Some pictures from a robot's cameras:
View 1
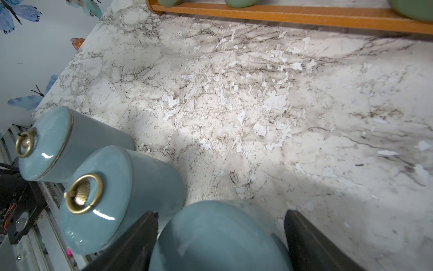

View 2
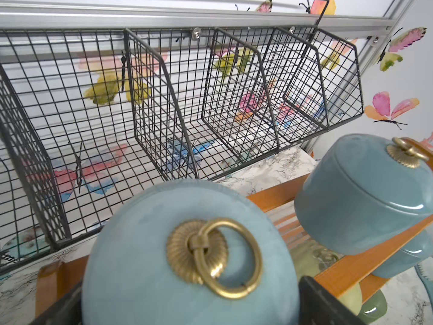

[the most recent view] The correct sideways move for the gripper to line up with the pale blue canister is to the right.
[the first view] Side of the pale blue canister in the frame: left.
